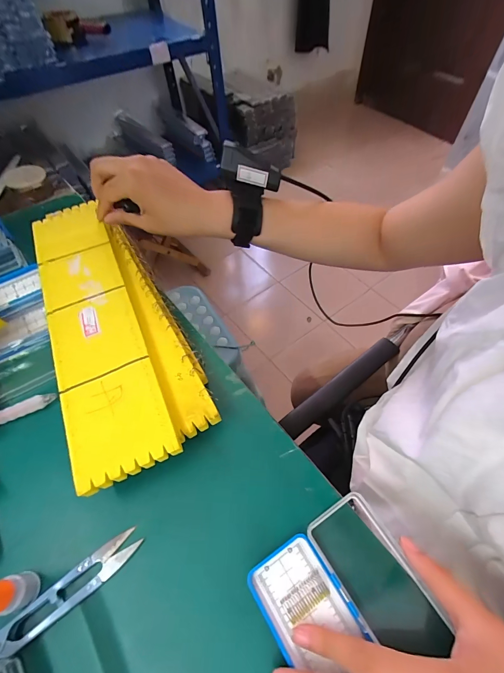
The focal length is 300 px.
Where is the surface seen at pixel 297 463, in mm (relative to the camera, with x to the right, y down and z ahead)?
(42, 116, 256)

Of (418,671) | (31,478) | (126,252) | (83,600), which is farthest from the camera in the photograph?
(126,252)

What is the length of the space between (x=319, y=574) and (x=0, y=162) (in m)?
1.900

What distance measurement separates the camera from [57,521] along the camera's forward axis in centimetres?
25.5

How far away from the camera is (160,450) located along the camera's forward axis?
237 millimetres

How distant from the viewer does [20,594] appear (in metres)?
0.206

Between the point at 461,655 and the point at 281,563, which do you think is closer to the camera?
the point at 461,655

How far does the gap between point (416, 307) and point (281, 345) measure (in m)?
0.708

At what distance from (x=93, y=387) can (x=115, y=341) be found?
0.160ft

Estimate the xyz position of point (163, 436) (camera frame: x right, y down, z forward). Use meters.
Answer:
(-0.070, 0.084, 0.243)

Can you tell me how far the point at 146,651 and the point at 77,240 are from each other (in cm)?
40.4

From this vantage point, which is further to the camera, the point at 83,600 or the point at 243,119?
the point at 243,119

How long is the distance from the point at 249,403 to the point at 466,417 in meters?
0.183

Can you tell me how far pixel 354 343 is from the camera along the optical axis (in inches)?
44.69

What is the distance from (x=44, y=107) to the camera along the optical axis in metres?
1.536

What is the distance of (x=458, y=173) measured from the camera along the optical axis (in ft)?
0.902

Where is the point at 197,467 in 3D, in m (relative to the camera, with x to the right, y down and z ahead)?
(-0.047, 0.120, 0.262)

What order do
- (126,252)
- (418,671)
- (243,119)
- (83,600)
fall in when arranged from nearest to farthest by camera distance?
(418,671)
(83,600)
(126,252)
(243,119)

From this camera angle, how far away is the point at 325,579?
0.654 feet

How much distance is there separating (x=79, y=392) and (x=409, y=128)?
2165 mm

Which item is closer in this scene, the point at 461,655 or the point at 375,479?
the point at 461,655

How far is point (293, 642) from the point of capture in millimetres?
180

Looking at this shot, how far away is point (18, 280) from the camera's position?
1.287 feet
